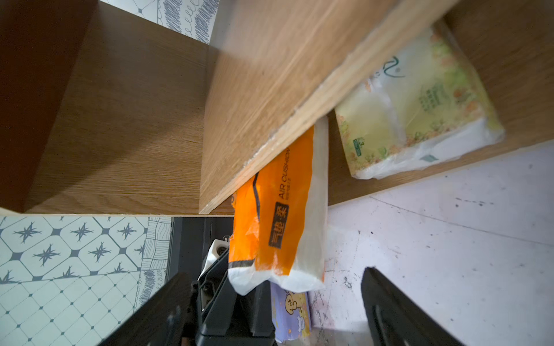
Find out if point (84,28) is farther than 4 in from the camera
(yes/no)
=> Yes
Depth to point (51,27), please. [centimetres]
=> Approximately 18.2 cm
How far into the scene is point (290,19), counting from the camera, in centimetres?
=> Approximately 8.1 cm
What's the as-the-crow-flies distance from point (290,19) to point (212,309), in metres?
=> Approximately 0.187 m
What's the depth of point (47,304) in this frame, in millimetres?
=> Approximately 492 mm
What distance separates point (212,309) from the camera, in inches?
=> Approximately 6.1 in
